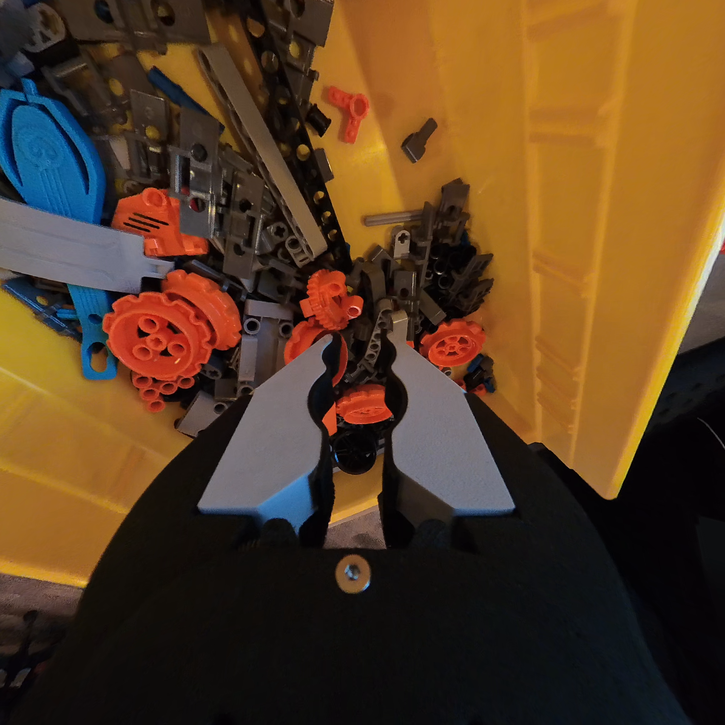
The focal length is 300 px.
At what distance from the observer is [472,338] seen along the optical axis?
6.96 inches

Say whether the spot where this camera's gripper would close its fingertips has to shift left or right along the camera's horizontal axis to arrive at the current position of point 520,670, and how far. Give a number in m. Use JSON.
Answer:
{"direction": "right", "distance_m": 0.022}

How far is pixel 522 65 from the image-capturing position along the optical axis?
84mm

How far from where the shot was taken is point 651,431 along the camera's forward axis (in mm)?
309

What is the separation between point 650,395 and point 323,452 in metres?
0.113

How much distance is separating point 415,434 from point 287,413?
0.037 meters

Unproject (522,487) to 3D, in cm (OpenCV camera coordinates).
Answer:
(3.5, 2.8, 6.8)

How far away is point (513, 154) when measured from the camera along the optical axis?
103 mm

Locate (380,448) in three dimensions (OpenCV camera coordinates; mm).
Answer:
(14, 63, 225)

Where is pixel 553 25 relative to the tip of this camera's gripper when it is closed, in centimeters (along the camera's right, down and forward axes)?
(4.6, -6.5, -8.1)

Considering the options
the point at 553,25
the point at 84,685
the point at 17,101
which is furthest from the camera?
the point at 17,101

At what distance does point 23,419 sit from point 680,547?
445 mm

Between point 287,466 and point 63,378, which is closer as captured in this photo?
point 287,466

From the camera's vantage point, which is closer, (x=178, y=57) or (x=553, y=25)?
(x=553, y=25)

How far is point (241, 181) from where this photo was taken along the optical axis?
113 mm

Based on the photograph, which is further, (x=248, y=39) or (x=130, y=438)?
(x=130, y=438)

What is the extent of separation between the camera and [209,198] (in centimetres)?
10.5

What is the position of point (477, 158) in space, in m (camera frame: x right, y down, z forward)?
(0.045, -0.080, 0.120)

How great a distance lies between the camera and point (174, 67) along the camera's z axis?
0.102 m

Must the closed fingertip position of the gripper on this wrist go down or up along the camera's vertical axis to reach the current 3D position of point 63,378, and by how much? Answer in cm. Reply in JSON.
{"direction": "down", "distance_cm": 2.1}

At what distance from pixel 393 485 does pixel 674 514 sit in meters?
0.359

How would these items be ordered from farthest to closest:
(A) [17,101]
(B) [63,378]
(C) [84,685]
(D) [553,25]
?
(B) [63,378]
(A) [17,101]
(D) [553,25]
(C) [84,685]

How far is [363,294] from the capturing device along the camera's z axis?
6.26 inches

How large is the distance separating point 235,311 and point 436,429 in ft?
0.328

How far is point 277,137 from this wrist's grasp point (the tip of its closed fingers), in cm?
8.6

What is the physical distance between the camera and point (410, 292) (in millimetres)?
158

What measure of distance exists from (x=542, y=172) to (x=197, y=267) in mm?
130
